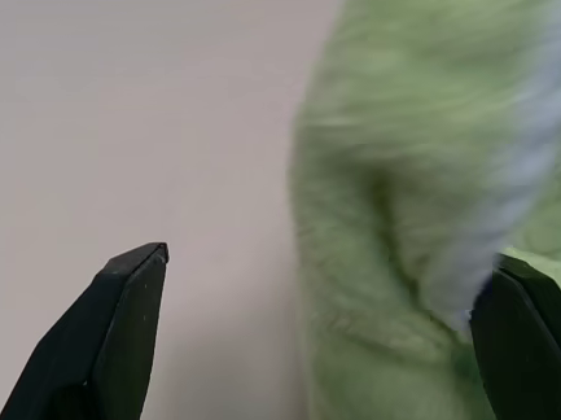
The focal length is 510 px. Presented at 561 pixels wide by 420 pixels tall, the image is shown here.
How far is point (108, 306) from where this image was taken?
92 mm

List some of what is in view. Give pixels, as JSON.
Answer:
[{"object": "towel", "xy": [433, 88]}]

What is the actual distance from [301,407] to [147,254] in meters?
0.115

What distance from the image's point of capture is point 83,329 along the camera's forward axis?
0.086 metres

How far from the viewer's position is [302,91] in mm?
323

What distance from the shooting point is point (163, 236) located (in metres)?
0.267

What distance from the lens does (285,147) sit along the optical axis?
29.4 cm

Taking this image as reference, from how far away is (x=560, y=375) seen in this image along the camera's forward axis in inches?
3.10

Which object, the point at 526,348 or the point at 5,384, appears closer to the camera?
the point at 526,348

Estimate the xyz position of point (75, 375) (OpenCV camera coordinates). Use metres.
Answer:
(-0.031, 0.025, 0.076)

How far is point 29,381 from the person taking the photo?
0.245 feet

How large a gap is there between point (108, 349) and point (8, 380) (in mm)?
184

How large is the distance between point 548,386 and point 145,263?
0.078 meters

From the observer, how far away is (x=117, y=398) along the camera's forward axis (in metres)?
0.086

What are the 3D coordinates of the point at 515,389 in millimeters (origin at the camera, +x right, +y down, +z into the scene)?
(42, 32, 94)

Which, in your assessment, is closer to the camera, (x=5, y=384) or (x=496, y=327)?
(x=496, y=327)
